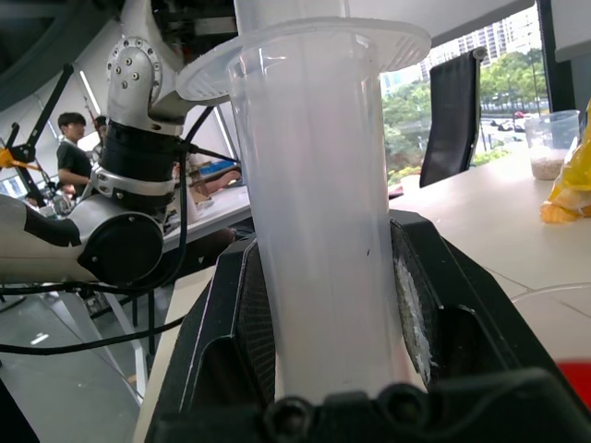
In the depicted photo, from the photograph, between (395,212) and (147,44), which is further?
(147,44)

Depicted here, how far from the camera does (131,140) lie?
0.275 meters

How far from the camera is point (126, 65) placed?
24.9 cm

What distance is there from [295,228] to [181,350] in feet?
0.107

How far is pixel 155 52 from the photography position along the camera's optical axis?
0.244 m

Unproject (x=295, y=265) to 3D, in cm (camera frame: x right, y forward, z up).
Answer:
(0.1, 8.0, -1.0)

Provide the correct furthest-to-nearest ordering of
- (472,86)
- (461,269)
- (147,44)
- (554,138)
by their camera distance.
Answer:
1. (472,86)
2. (554,138)
3. (147,44)
4. (461,269)

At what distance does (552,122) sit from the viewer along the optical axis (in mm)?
572

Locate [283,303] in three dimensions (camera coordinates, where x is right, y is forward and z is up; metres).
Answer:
(-0.002, 0.082, -0.019)

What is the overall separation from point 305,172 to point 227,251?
0.026 meters

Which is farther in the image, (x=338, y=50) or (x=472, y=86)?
(x=472, y=86)

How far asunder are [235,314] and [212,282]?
13 mm

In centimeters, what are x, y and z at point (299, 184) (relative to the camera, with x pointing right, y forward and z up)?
(0.2, 7.6, 0.8)

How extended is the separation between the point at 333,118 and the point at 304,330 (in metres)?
0.047

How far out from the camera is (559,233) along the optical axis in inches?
17.43

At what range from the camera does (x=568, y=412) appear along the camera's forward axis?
0.050m

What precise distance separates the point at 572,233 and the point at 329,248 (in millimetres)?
489

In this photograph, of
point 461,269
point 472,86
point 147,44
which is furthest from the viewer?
point 472,86

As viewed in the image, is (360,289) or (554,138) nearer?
(360,289)

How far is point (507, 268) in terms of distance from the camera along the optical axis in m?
0.404

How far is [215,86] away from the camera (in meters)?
0.086

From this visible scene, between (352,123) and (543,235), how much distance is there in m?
0.481

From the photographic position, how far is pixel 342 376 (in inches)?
3.31
